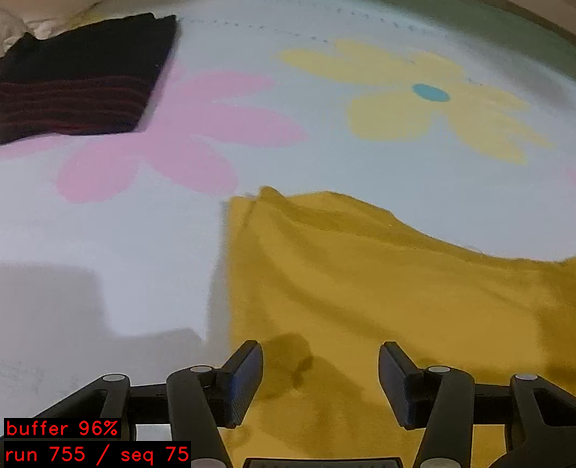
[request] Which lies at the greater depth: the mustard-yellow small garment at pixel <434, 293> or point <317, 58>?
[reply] point <317, 58>
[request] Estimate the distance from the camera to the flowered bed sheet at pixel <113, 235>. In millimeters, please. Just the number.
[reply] 252
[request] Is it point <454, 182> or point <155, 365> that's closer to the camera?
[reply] point <155, 365>
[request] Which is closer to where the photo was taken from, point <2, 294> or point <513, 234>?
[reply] point <2, 294>
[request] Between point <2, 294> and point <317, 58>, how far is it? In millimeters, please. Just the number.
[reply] 408
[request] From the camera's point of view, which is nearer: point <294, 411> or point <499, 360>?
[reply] point <294, 411>
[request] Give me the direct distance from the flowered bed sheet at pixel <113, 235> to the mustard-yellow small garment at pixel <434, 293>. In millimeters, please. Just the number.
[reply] 216
